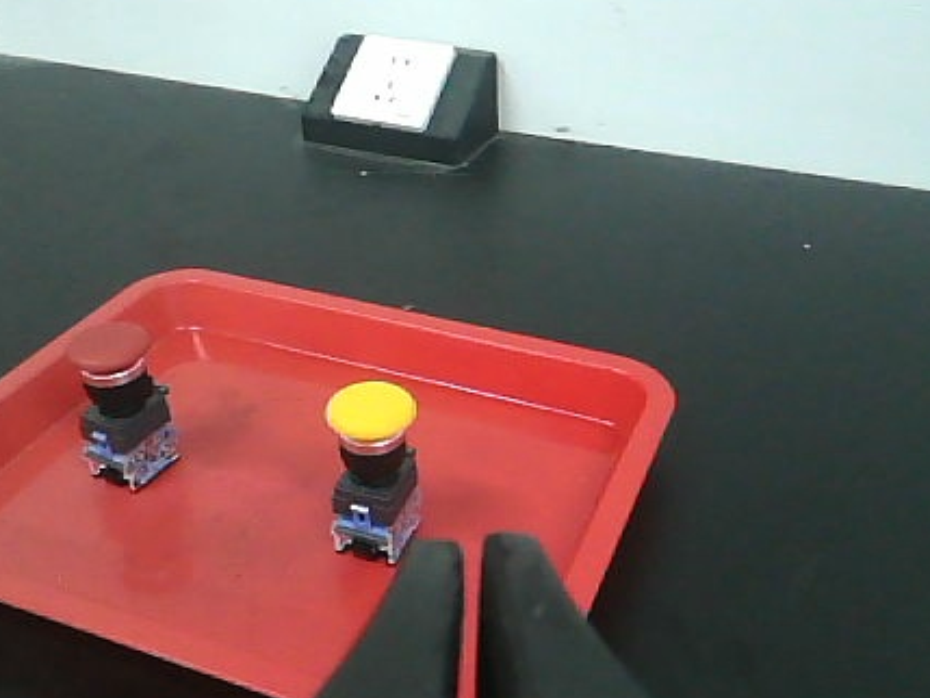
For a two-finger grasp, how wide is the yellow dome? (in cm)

3.8

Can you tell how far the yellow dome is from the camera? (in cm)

45.3

